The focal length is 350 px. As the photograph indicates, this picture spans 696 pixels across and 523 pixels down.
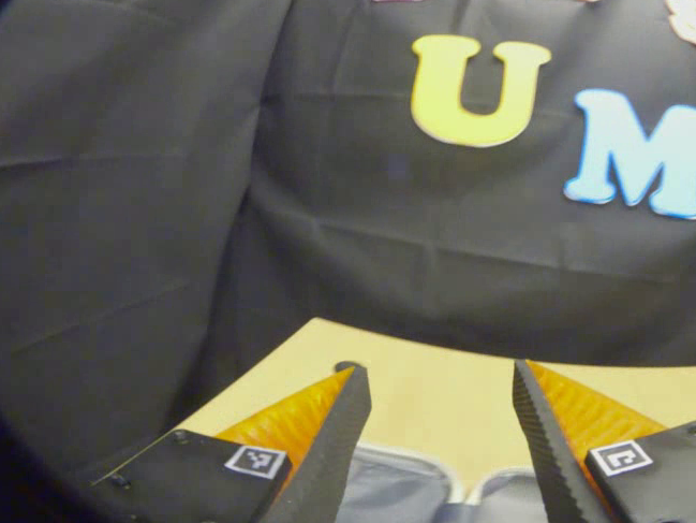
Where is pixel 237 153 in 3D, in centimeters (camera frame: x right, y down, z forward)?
(-41.8, -42.0, 114.4)

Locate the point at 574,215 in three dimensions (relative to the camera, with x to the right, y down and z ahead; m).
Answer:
(0.568, -0.124, 0.724)

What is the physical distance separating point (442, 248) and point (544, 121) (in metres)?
0.477

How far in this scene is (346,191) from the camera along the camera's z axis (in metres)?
0.984

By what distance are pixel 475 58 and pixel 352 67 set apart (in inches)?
14.94

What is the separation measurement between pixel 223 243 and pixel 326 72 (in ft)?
2.503

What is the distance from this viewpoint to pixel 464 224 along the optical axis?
33.74 inches

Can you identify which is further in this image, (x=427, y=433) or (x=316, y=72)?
(x=316, y=72)

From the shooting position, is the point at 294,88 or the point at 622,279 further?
the point at 294,88

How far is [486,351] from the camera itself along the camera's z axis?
2.969ft

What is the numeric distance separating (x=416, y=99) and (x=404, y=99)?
1.36 inches

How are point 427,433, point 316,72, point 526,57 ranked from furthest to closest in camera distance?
1. point 316,72
2. point 526,57
3. point 427,433

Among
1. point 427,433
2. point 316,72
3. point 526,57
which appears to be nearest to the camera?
point 427,433

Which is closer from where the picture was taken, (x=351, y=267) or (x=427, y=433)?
(x=427, y=433)

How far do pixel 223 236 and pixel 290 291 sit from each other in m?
0.351

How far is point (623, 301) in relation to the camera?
2.329 feet

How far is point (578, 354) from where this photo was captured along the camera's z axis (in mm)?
801

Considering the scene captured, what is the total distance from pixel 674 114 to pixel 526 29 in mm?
510

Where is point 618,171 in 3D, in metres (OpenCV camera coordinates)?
(0.671, -0.250, 0.638)

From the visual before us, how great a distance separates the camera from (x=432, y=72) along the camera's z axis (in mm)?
802

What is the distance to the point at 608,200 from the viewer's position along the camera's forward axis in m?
0.671

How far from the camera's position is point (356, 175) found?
0.962m

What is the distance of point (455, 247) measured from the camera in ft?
2.889
